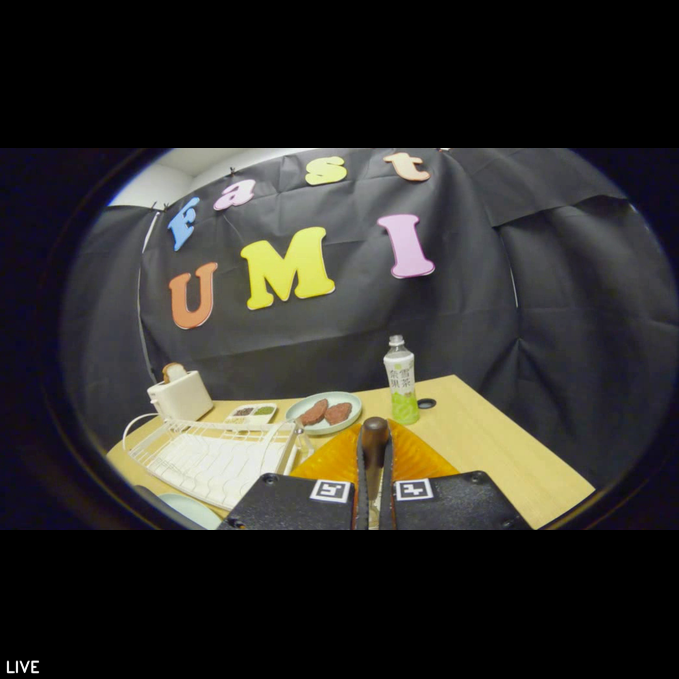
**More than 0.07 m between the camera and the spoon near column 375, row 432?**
Yes.

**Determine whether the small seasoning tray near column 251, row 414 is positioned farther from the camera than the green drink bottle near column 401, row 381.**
Yes.

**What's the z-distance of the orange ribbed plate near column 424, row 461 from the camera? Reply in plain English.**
About 0.081 m.

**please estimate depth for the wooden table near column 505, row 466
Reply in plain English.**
Looks like 0.174 m.

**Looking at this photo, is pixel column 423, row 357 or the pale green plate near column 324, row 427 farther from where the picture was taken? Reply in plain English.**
I think pixel column 423, row 357.

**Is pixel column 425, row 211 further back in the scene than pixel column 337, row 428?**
Yes.

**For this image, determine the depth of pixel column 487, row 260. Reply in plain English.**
Somewhere near 0.607 m.

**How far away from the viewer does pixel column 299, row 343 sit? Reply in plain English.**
The depth is 0.776 m.

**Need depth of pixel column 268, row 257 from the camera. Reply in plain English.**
0.738 m or so.

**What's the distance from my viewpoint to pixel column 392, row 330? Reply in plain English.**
0.734 m.

